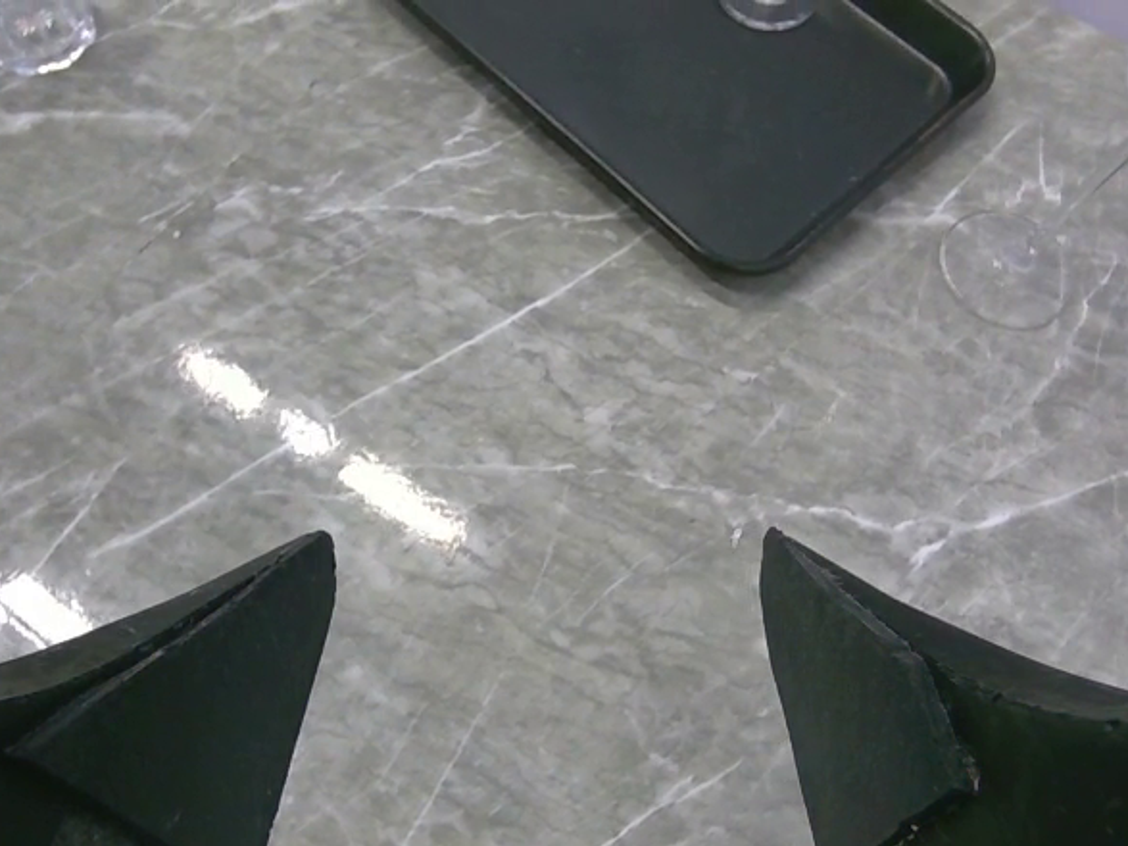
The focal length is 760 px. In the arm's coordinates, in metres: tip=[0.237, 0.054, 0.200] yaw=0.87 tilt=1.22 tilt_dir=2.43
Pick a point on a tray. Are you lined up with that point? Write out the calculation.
Tray: pixel (740, 135)
Going straight down, the gripper lands at: (550, 650)
Error right in the picture ≈ 0.108 m
Error up in the picture ≈ 0.291 m
Picture right, in the arm's axes = (cos(yaw), sin(yaw)) = (cos(0.87), sin(0.87)) = (0.645, 0.764)
Picture up, in the arm's axes = (-sin(yaw), cos(yaw)) = (-0.764, 0.645)
Move = error right × picture right + error up × picture up = 0.108 × (0.645, 0.764) + 0.291 × (-0.764, 0.645) = (-0.153, 0.270) m
New position = tip + move = (0.237, 0.054) + (-0.153, 0.270) = (0.084, 0.324) m
Length of the move = √((-0.153)² + 0.270²) = 0.310 m
Lined up (within 0.02 m)? 0.310 ≥ 0.02, so no
